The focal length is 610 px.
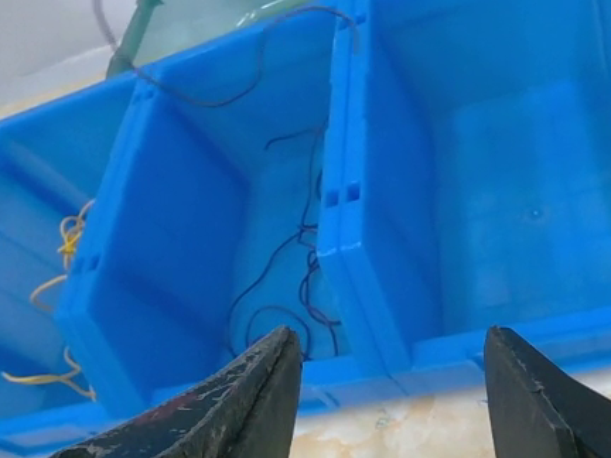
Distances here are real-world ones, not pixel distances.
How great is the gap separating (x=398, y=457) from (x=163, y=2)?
1.596ft

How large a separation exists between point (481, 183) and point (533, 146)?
0.043 meters

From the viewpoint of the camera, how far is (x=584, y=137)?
37.2 cm

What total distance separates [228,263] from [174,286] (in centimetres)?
6.3

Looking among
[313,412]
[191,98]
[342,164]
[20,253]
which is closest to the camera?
[342,164]

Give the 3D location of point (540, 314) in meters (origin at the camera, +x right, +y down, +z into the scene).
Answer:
(0.129, 0.047, 0.319)

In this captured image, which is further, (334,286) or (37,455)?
(37,455)

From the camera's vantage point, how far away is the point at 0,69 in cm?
83.6

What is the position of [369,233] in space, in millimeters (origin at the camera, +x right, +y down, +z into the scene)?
(29, 2, 274)

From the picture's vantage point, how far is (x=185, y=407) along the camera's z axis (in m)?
0.096

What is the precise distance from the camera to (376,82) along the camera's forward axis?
344 millimetres

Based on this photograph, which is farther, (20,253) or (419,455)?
(20,253)

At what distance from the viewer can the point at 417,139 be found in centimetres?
39.8

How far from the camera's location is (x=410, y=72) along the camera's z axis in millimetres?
413

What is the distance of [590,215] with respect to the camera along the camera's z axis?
33.8 centimetres

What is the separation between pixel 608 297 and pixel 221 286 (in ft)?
0.829

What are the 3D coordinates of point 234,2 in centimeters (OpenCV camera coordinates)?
(-7.0, -23.1, 65.4)

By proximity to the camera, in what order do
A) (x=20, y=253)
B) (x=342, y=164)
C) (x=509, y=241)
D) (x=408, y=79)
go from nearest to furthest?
(x=342, y=164)
(x=509, y=241)
(x=408, y=79)
(x=20, y=253)

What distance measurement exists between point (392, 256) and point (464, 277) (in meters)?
0.085

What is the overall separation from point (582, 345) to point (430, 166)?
0.189 metres

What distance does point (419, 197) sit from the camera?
0.368 metres

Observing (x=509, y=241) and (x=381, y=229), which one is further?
(x=509, y=241)

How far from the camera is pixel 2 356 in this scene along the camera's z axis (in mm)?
455
